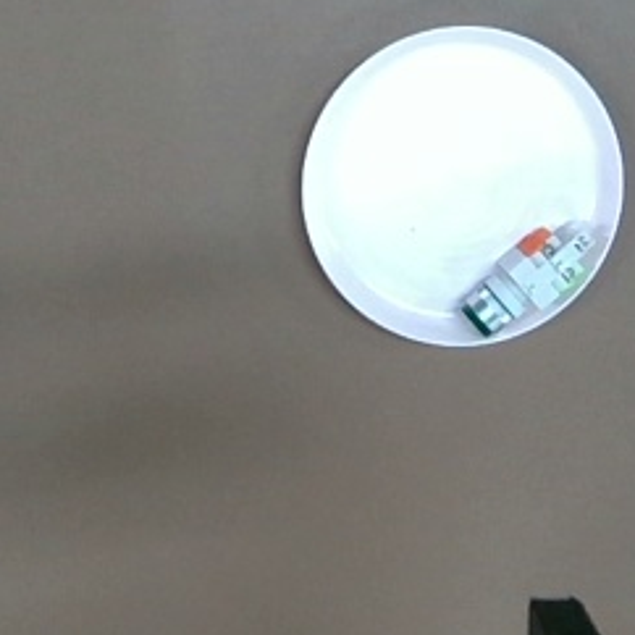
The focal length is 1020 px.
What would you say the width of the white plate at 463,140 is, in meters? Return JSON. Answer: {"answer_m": 0.185}
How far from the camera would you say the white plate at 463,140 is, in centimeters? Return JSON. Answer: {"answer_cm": 59.3}
